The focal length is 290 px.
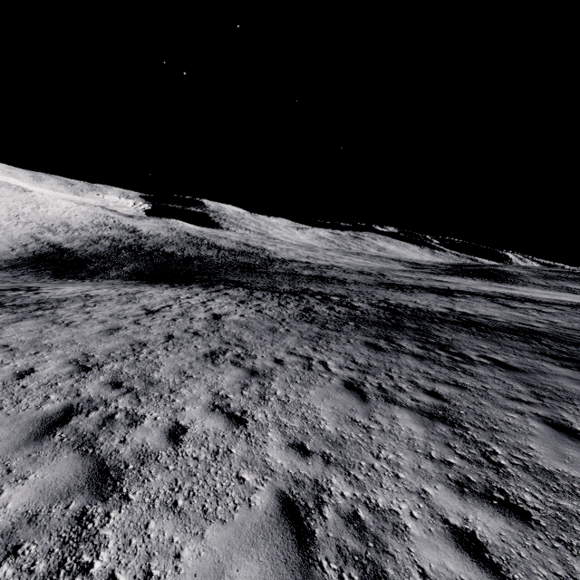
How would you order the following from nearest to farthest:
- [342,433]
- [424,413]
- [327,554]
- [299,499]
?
[327,554], [299,499], [342,433], [424,413]

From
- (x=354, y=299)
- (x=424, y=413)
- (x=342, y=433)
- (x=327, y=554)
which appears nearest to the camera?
(x=327, y=554)

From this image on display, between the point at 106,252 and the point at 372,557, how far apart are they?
3244 inches

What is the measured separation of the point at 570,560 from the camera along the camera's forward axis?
313cm

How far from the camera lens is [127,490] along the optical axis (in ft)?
11.4

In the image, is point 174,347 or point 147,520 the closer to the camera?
point 147,520

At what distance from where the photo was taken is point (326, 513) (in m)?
3.46

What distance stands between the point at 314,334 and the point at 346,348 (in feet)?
6.47

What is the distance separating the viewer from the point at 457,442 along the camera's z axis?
203 inches

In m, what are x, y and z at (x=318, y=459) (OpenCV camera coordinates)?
(0.43, 2.58, 4.40)

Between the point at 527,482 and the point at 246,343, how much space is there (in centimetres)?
780

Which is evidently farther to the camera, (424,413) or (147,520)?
(424,413)

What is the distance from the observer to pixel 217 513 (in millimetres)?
3305

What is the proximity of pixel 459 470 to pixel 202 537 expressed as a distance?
12.4 ft

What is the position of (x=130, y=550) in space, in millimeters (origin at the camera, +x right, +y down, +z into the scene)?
(-1535, 2515, 2799)

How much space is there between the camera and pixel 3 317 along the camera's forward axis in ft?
34.6

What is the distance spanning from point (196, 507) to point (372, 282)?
3948 cm

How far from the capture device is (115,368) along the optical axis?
696 centimetres

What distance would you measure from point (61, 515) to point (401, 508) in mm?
3873

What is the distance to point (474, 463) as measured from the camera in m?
4.61

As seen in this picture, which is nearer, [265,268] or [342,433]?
[342,433]

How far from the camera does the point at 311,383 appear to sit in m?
7.15

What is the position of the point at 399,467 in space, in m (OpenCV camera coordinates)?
(1.65, 2.68, 4.39)
